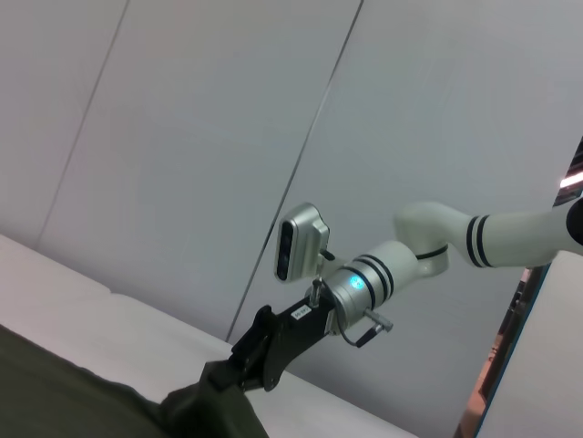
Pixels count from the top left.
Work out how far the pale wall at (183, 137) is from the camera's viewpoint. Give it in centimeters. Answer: It's roughly 90.1cm from the lens.
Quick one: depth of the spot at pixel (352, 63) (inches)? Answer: It's about 33.3in away.
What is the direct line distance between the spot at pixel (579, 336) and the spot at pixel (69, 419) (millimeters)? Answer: approx 2071mm
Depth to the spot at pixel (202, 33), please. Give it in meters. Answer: It's 0.891m away.
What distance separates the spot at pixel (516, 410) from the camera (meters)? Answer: Its depth is about 2.134m.
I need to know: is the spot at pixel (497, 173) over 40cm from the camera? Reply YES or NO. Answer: YES
